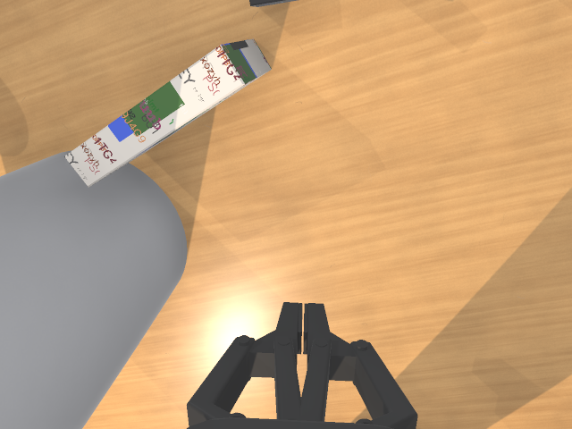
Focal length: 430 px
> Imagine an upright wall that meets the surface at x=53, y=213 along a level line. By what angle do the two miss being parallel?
roughly 1°
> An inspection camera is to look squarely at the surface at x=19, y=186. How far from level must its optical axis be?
roughly 1°
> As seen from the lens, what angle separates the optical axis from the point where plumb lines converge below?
roughly 26°
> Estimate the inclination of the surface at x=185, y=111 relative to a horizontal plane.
roughly 0°
